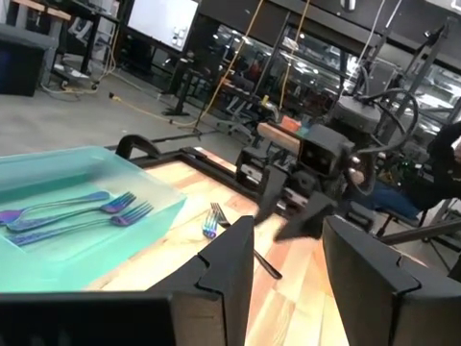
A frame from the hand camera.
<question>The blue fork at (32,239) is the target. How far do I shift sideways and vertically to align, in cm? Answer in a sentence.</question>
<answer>Adjust 27.5 centimetres left and 13.5 centimetres down.</answer>
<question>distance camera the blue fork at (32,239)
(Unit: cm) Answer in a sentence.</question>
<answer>It's 35.6 centimetres away.</answer>
